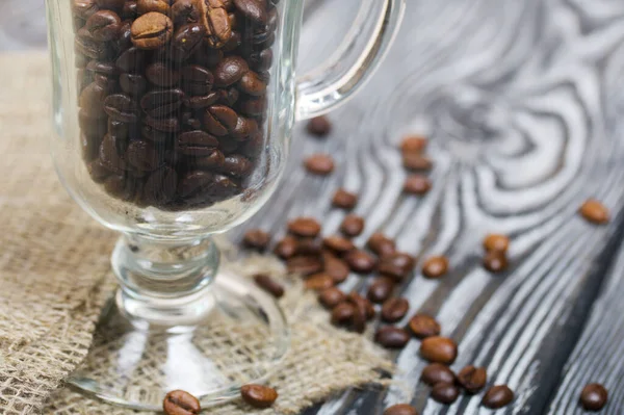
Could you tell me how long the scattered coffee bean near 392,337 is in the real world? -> 1.1 centimeters
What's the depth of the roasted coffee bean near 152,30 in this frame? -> 36.4 centimeters
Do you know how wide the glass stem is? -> 2.9 centimeters
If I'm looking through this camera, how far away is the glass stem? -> 42.0 centimeters
